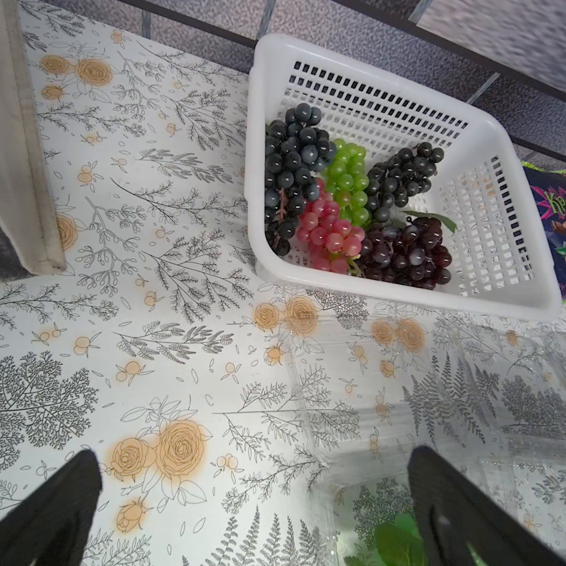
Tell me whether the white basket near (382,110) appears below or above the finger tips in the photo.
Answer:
above
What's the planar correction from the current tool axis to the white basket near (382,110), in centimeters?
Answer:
16.7 right / 8.6 up
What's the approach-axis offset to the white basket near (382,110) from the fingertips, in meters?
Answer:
0.387
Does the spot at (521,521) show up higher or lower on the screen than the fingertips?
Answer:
lower
